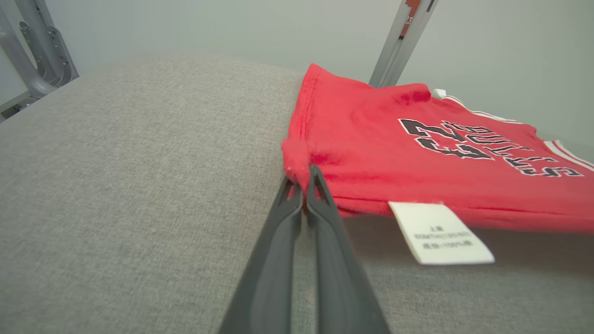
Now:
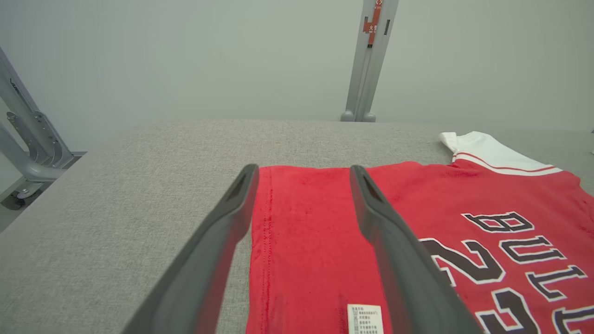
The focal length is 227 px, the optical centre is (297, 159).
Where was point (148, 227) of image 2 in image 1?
[168, 132]
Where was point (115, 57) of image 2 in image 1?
out of view
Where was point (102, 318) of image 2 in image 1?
[112, 204]
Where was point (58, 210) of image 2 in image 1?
[72, 104]
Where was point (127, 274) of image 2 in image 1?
[144, 170]
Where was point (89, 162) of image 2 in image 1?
[108, 69]
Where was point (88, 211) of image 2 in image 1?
[105, 109]
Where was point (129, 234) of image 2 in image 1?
[148, 135]
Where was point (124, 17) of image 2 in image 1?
out of view
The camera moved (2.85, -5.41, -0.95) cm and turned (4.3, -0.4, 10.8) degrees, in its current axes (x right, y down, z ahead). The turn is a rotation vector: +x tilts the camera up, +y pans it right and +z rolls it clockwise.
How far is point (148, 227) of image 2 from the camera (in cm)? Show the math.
Same point in image 1: (168, 132)
Lens distortion: small
With the camera's turn undone = (168, 132) rotated by (-4.3, 0.4, -10.8) degrees = (169, 173)
Shift in y = 173 − 227 = -54 px
Pixels from centre = 173 − 159 = 14 px
Depth = (focal length × move down − pixels from centre × move ahead) / shift = (227 × (-5.41) − 14 × (-0.95)) / (-54) = (-1228.07 − (-13.3)) / (-54) = -1214.77 / (-54) = 22.5 cm
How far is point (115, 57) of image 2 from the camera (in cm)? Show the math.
Same point in image 1: out of view, so can't triangulate
Estimated depth ≈ 59.9 cm
